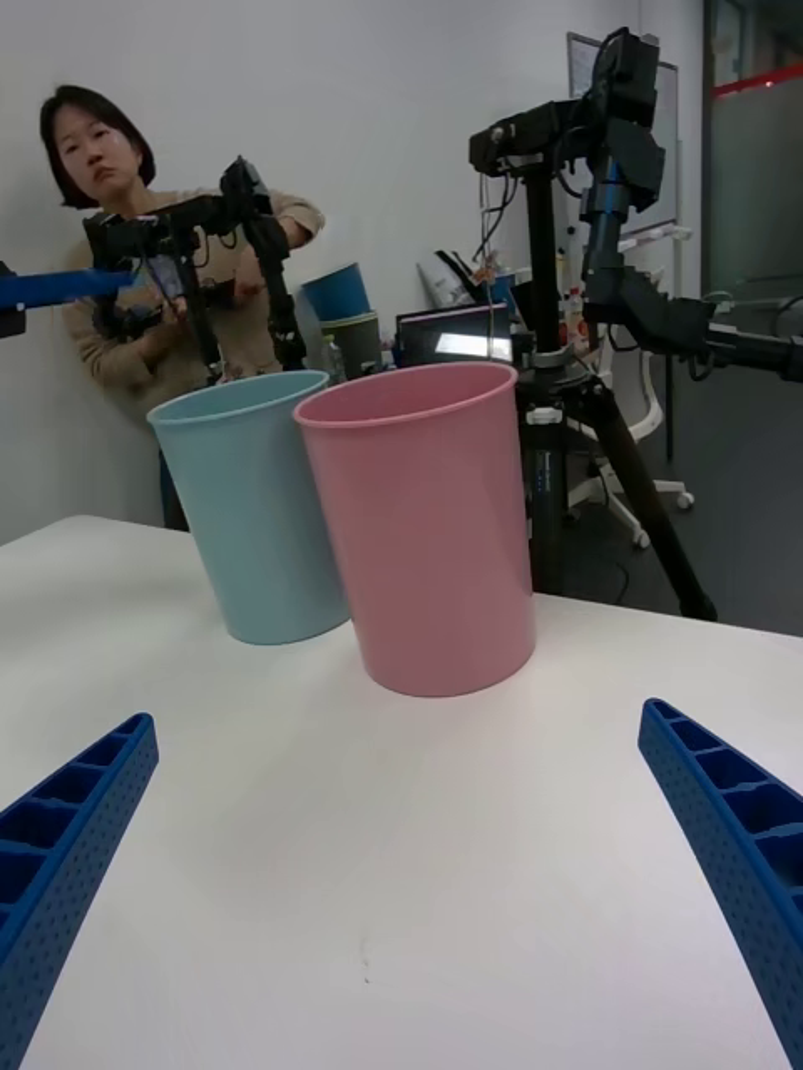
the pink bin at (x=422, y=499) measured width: 13.8 cm
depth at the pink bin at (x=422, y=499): 42.9 cm
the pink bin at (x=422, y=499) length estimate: 26.5 cm
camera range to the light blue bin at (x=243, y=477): 53.6 cm
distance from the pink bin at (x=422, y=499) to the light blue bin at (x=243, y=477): 17.8 cm
